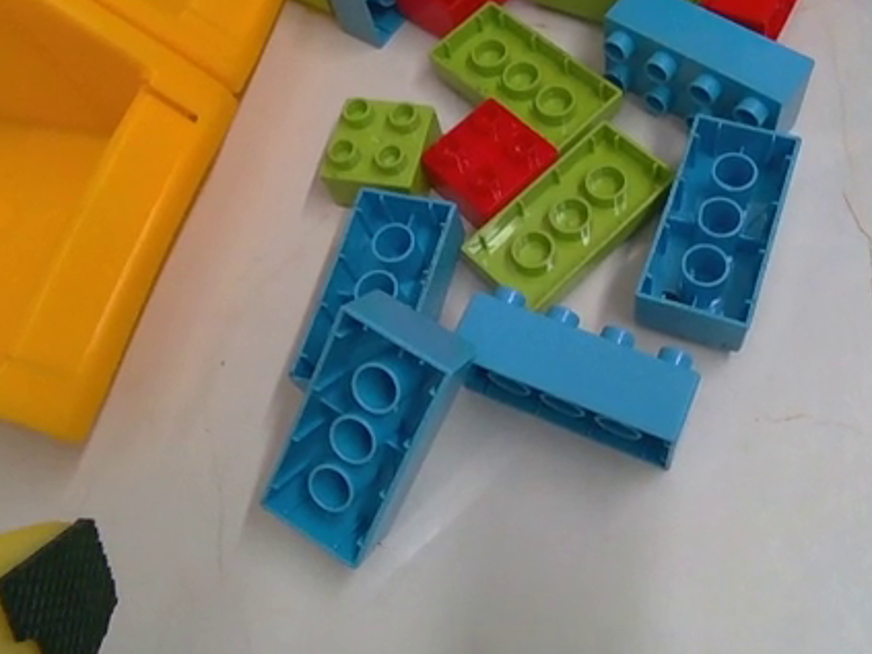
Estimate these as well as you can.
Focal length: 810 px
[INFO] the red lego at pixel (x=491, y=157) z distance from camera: 25.6 cm
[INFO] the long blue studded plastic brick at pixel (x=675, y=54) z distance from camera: 25.1 cm
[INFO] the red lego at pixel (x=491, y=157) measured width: 3.4 cm
